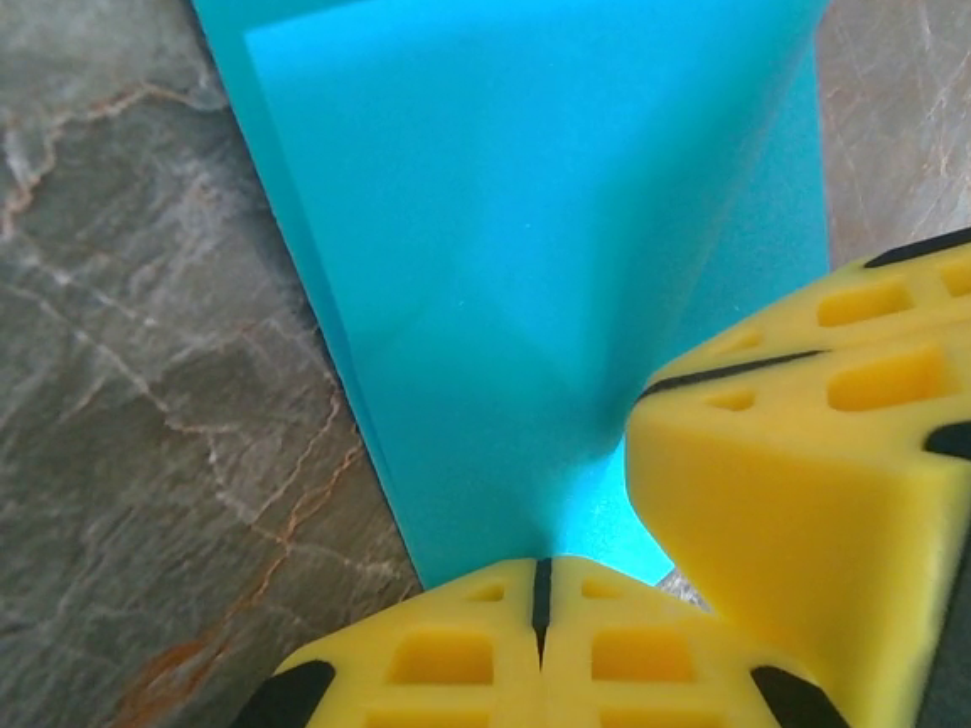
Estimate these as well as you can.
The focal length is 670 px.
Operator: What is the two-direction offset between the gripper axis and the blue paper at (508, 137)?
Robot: 0.2 in to the left; 2.4 in up.
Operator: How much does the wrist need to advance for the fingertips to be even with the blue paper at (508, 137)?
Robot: 0.4 in.
